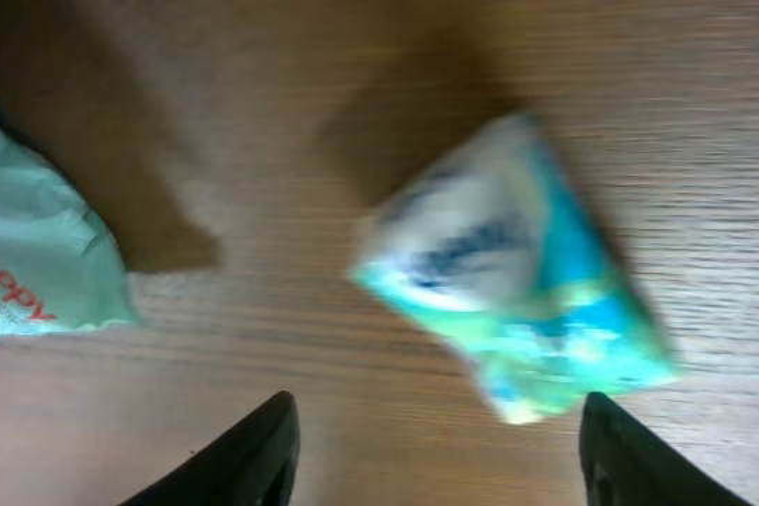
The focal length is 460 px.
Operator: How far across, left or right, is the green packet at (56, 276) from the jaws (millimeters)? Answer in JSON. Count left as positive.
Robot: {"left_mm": 118}
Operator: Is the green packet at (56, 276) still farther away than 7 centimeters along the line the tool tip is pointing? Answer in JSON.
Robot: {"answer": false}
